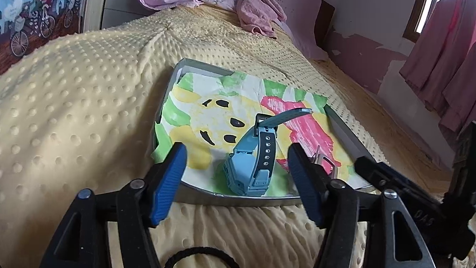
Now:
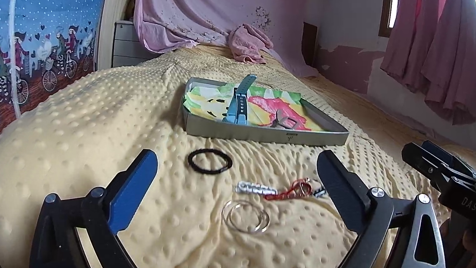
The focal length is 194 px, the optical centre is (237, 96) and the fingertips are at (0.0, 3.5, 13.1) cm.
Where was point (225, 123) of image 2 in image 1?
[234, 194]
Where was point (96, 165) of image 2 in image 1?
out of view
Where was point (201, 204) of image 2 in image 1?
out of view
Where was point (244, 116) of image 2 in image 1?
[267, 173]
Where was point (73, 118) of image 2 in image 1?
out of view
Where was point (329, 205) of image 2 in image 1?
out of view
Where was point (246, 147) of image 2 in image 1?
[263, 230]
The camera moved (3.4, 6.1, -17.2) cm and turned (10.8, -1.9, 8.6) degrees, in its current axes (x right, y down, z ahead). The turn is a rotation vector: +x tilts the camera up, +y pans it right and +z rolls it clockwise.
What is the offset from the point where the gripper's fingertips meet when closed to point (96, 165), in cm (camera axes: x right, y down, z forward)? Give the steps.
In image 1: out of view, so can't triangulate
Depth by eye ≈ 12.5 cm
Right of the camera ≈ -12.0 cm
Down from the camera ≈ 5.9 cm
From the fingertips = (right, down, depth) - fingertips = (-12.0, 5.9, 12.5) - (0.0, 3.5, 13.1) = (-12.0, 2.4, -0.6) cm
If I closed now, would that point be between the fingertips? no
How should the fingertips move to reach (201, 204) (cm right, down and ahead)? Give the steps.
In image 1: out of view, so can't triangulate
Depth by eye ≈ 17.4 cm
Right of the camera ≈ -3.7 cm
Down from the camera ≈ 11.0 cm
From the fingertips = (right, down, depth) - fingertips = (-3.7, 11.0, 17.4) - (0.0, 3.5, 13.1) = (-3.7, 7.5, 4.3) cm
If I closed now, would that point be between the fingertips? no
